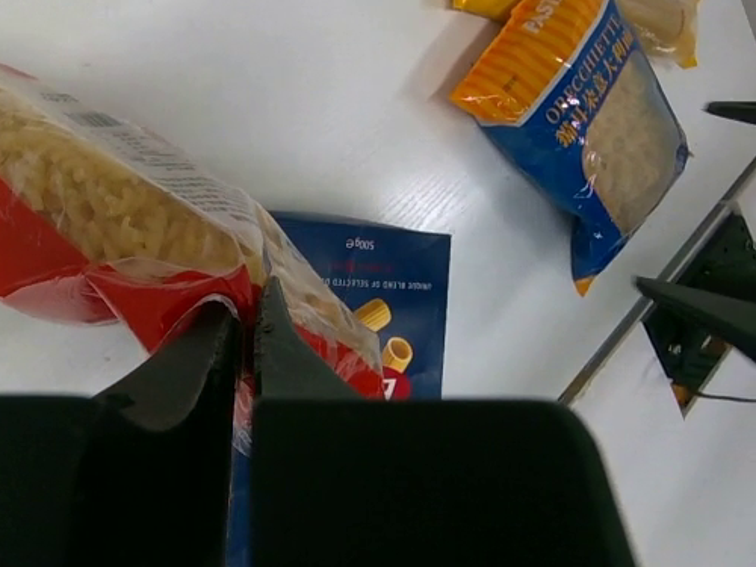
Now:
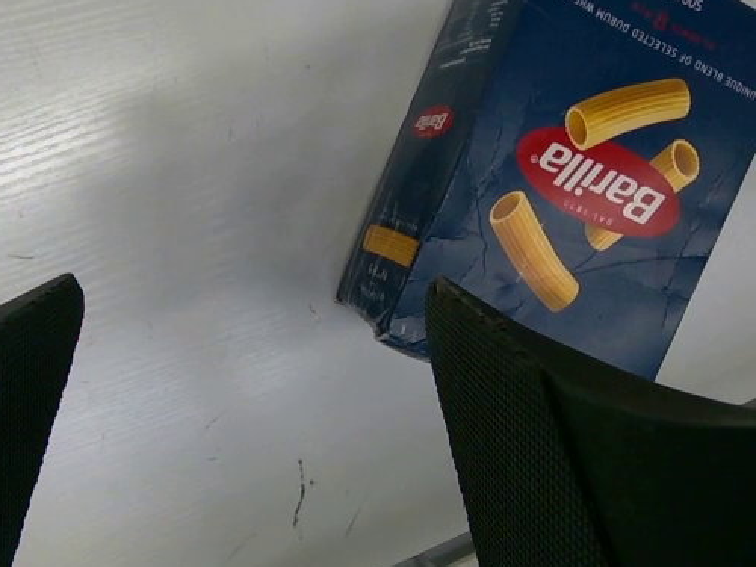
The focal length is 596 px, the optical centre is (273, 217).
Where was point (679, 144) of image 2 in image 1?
[392, 341]
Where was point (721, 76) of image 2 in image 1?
[404, 284]
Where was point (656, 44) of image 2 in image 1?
[353, 283]
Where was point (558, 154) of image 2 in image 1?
hidden
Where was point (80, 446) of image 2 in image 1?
out of view
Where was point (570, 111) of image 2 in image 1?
hidden
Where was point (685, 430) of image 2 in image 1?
on the gripper
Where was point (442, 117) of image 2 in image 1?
hidden
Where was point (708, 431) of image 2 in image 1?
on the gripper
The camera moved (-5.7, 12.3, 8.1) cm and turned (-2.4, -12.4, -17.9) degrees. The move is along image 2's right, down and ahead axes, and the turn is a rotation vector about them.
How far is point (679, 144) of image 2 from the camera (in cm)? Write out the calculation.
Same point in image 1: (392, 341)
Lens distortion: small
With the camera's turn undone = (392, 341) rotated by (2.4, 12.4, 17.9) degrees = (487, 375)
Parallax in y = 375 - 144 = 231 px
Pixels from centre = 375 - 217 = 158 px
Depth = (focal length * move down - pixels from centre * move ahead) / parallax = (596 * 12.3 - 158 * 8.1) / 231 = (7330.8 - 1279.8) / 231 = 6051 / 231 = 26.2 cm
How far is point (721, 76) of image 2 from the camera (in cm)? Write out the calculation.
Same point in image 1: (404, 284)
Lens distortion: small
With the camera's turn undone = (404, 284) rotated by (2.4, 12.4, 17.9) degrees = (519, 323)
Parallax in y = 323 - 76 = 247 px
Pixels from centre = 323 - 217 = 106 px
Depth = (focal length * move down - pixels from centre * move ahead) / parallax = (596 * 12.3 - 106 * 8.1) / 247 = (7330.8 - 858.6) / 247 = 6472.2 / 247 = 26.2 cm
